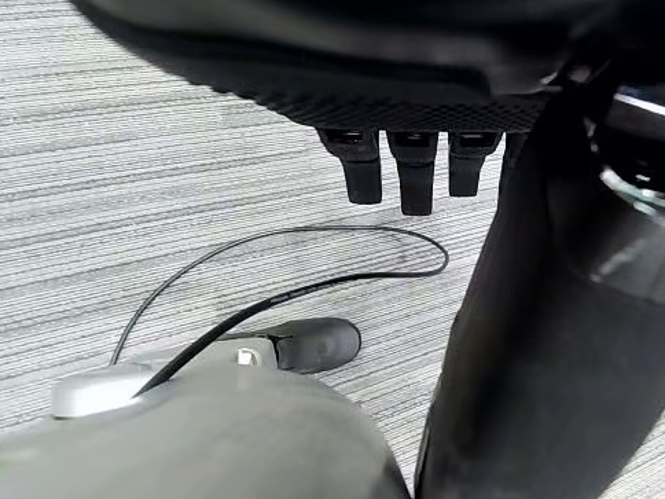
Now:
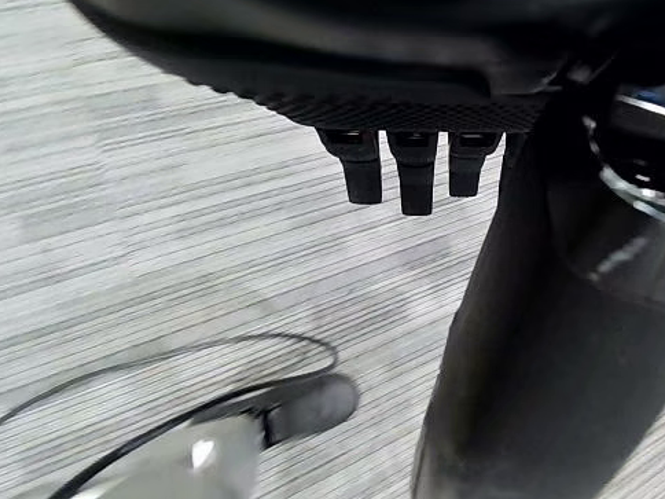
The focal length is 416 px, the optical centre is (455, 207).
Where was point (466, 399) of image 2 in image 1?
on the gripper
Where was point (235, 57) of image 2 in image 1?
on the gripper
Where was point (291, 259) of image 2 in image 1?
hidden
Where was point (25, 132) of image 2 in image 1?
hidden
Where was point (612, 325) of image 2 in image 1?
on the gripper
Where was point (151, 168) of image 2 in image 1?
hidden
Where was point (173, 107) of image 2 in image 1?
hidden
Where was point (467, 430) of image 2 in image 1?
on the gripper
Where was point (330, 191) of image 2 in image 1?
hidden
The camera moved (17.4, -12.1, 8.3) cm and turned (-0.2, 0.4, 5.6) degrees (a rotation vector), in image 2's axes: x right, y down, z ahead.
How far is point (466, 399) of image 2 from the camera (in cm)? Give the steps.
Same point in image 1: it moves with the camera, so can't triangulate
Estimated depth ≈ 8.2 cm
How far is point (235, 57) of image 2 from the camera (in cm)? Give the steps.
Same point in image 1: it moves with the camera, so can't triangulate
Estimated depth ≈ 6.1 cm
